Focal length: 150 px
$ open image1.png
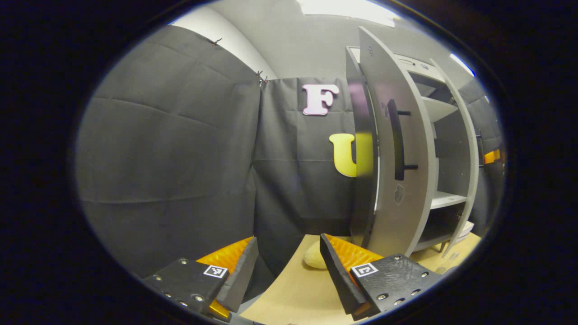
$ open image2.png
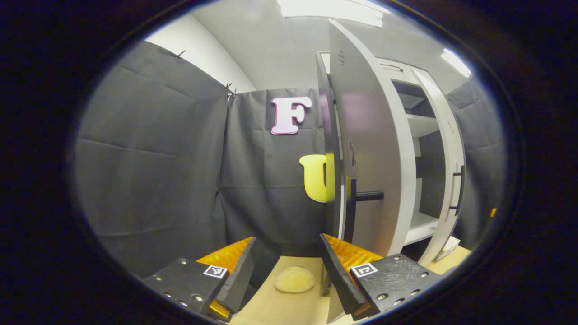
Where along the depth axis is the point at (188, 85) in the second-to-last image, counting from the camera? ~47 centimeters.
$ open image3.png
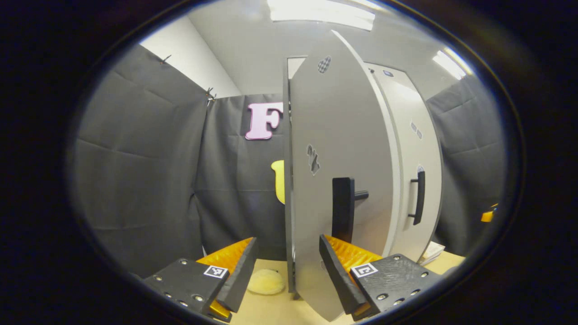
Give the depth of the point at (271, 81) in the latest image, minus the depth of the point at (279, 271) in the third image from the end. 171 centimeters.
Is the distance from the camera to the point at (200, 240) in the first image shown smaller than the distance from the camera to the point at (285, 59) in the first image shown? Yes.
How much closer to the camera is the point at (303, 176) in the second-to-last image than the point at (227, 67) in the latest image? 116 centimeters.
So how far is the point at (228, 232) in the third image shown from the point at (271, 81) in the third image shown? ~317 centimeters.
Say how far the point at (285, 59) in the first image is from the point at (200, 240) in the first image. ~338 centimeters.
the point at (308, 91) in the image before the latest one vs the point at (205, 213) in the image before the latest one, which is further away The point at (308, 91) in the image before the latest one.
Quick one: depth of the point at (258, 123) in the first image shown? ~107 centimeters.
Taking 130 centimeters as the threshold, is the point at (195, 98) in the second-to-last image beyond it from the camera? No.
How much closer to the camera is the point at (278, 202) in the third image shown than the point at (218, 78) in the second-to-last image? 72 centimeters.
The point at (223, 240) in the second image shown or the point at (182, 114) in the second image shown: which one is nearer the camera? The point at (182, 114) in the second image shown.
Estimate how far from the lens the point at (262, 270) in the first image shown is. ~88 centimeters.
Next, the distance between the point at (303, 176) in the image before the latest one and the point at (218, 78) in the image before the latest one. ~201 centimeters.
